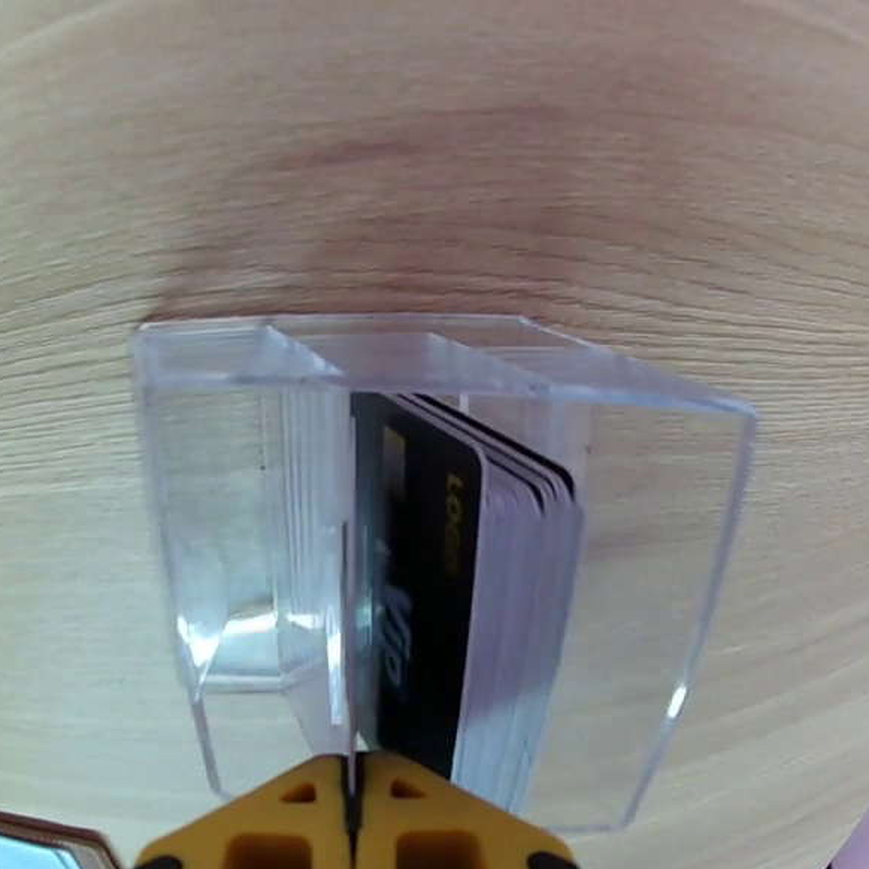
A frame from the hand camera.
> Please say which way the card holder at pixel (244, 399) must be moved horizontally for it to be centred in this photo.
right
> Does the black credit card at pixel (423, 471) lie more than 3cm away from the gripper's fingertips in a direct line? True or false?
true
> Suppose the card holder at pixel (244, 399) doesn't move. Would the black credit card at pixel (423, 471) have to travel farther from the camera or closer to the camera to reach it?
farther
